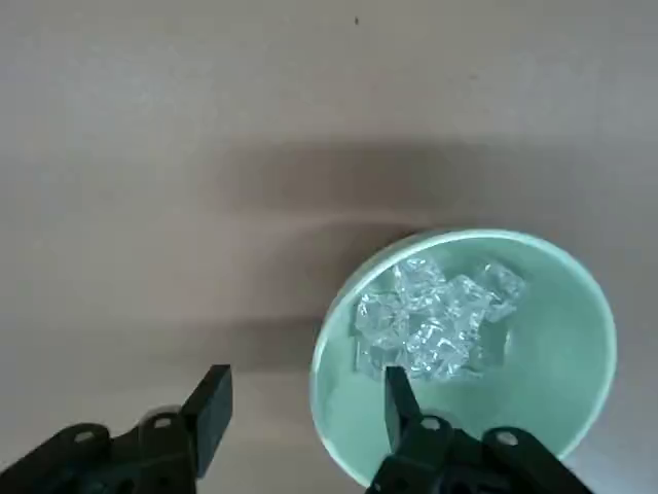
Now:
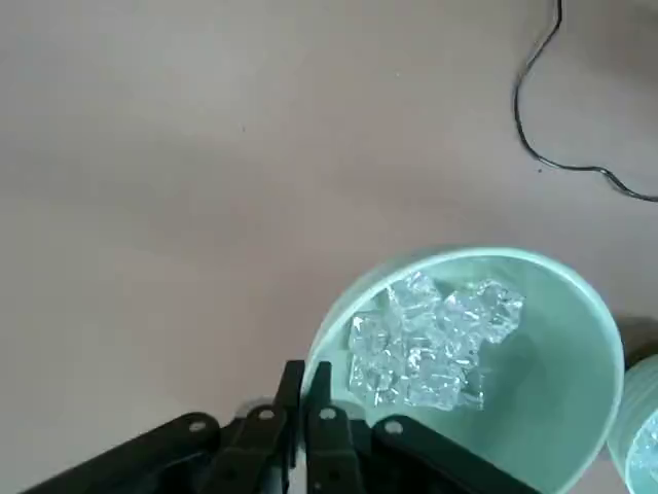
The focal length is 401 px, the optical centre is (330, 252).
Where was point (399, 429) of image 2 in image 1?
on the gripper
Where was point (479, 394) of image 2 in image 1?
moved
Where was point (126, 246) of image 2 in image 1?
[170, 369]
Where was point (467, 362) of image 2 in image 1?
moved
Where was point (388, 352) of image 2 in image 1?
moved
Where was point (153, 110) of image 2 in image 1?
[140, 43]
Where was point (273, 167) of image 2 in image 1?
[447, 91]
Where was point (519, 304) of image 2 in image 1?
moved
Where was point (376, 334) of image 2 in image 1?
moved
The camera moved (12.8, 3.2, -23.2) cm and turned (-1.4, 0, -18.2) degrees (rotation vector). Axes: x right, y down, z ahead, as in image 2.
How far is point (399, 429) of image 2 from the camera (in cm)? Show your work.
Same point in image 1: it moves with the camera, so can't triangulate
Depth ~ 10.2 cm
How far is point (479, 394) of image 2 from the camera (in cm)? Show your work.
Same point in image 1: it moved, so can't triangulate
Depth ~ 19.4 cm
